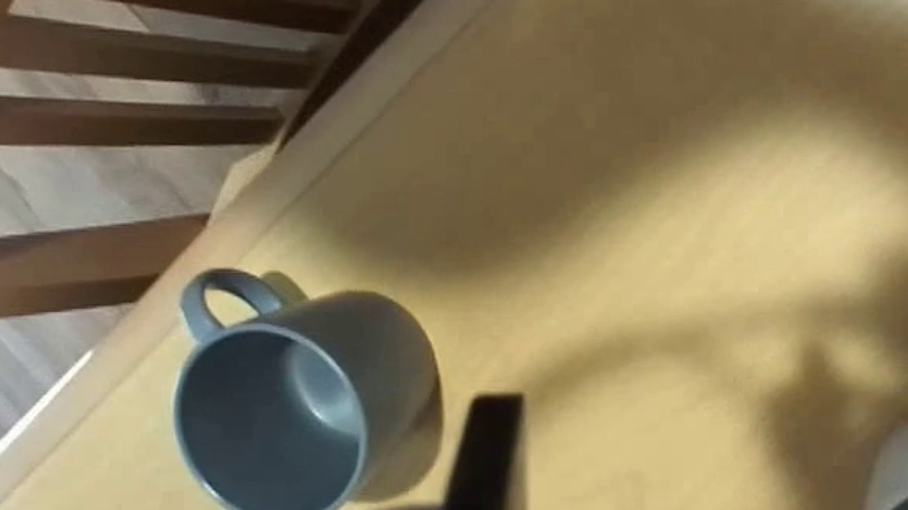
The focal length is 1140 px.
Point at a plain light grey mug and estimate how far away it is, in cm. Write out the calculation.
Pixel: (292, 376)
Endpoints: (174, 391), (433, 410)
Apparent size = √((433 − 174)² + (410 − 391)²) = 260 px
True size ≈ 11.5 cm
Depth = focal length × true size ÷ apparent size = 1140 × 11.5 ÷ 260 = 50.4 cm
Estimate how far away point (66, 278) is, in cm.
66.9
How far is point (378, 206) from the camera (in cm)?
53.1
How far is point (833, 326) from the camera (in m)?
0.497
